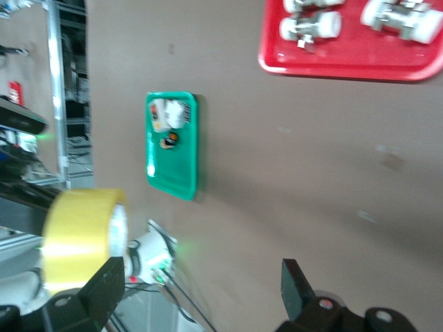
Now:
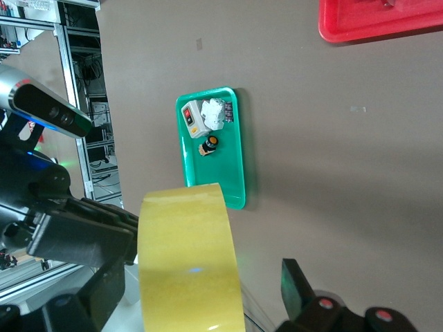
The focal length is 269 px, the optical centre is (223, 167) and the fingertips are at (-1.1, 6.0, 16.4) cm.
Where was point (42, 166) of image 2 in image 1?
[3, 158]
